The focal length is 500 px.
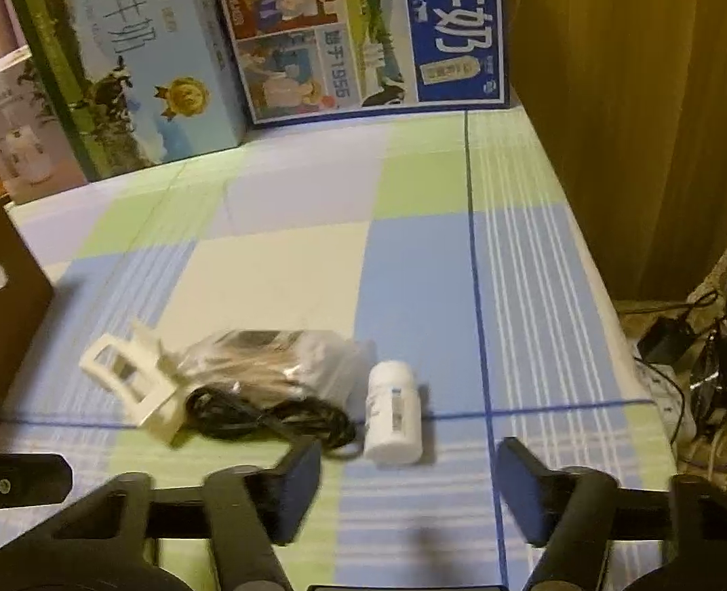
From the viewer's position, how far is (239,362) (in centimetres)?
26.8

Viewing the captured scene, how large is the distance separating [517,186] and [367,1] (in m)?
0.237

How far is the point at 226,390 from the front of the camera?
0.263 metres

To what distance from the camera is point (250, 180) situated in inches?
18.40

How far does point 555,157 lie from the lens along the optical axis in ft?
2.125

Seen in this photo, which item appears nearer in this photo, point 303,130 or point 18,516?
point 18,516

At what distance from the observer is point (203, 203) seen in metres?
0.456

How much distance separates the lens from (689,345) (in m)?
0.554

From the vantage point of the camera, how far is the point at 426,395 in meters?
0.270

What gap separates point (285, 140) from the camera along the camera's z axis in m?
0.518

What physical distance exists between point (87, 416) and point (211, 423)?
10.7 cm

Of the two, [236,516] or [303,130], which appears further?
[303,130]

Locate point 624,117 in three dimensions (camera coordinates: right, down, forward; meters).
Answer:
(0.346, -0.247, 0.593)

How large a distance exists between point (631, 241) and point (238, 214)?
0.623 metres

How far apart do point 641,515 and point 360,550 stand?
0.551 ft

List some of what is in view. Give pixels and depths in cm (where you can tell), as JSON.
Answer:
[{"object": "coiled black cable", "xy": [266, 416]}, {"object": "white pill bottle", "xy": [395, 413], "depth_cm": 23.7}]

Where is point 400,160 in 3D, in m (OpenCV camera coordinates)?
(0.032, -0.122, 0.447)

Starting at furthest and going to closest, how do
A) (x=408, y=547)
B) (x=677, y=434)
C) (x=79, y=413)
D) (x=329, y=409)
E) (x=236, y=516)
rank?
(x=677, y=434), (x=79, y=413), (x=329, y=409), (x=408, y=547), (x=236, y=516)
